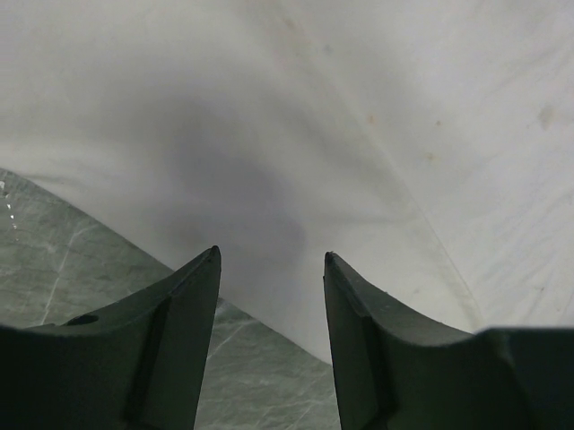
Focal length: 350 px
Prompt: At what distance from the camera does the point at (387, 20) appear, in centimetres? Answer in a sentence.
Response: The distance between the lens and the point at (387, 20) is 16.1 centimetres.

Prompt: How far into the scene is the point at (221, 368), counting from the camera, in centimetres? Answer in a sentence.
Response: The point at (221, 368) appears at a camera distance of 20.9 centimetres.

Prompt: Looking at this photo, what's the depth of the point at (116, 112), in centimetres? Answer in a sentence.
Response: The distance from the camera to the point at (116, 112) is 13.5 centimetres.

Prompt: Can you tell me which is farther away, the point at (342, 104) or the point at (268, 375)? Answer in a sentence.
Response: Given the point at (342, 104) and the point at (268, 375), the farther one from the lens is the point at (268, 375).

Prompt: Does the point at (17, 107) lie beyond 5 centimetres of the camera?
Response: Yes

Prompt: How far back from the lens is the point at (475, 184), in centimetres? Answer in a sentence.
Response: In camera coordinates, the point at (475, 184) has a depth of 22.8 centimetres.

